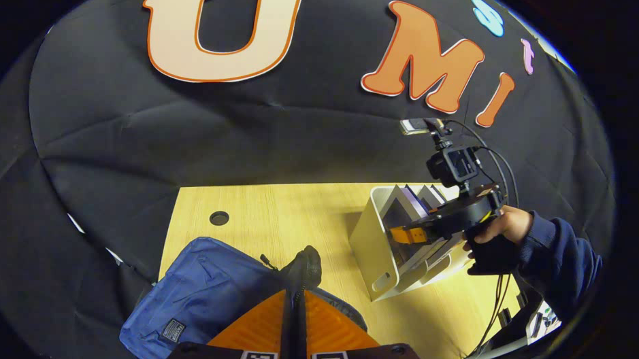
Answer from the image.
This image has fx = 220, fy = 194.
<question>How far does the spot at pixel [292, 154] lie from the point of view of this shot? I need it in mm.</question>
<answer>622</answer>
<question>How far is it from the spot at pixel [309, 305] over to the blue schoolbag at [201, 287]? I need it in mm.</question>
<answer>302</answer>
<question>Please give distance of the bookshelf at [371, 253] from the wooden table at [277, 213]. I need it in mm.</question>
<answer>307</answer>
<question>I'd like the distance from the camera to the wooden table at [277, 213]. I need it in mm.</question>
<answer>636</answer>
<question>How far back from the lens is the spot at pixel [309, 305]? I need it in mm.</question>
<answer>109</answer>
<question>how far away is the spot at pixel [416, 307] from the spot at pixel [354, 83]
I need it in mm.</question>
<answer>659</answer>
